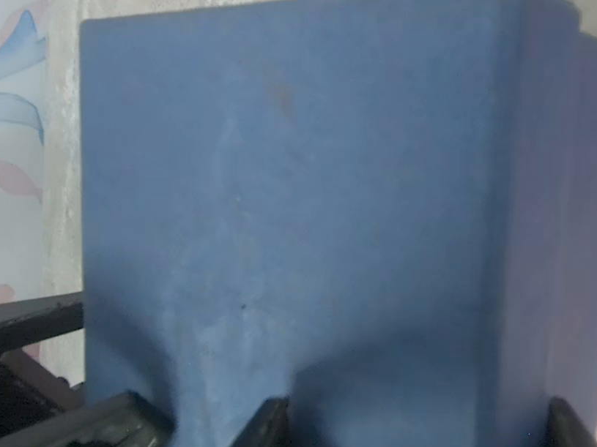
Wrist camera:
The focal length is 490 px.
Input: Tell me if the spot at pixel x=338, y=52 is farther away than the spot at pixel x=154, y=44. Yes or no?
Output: No.
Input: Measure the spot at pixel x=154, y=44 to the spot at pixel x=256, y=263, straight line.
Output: 0.054 metres.
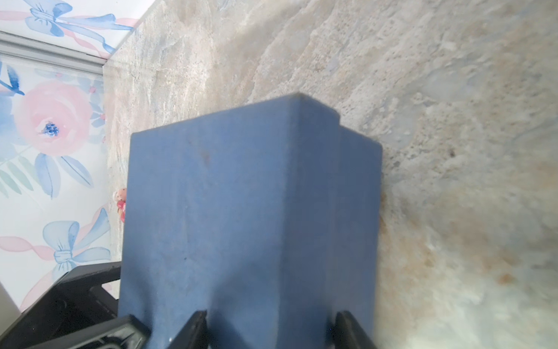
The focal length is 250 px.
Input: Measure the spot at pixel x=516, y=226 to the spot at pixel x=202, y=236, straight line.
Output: 0.121 metres.
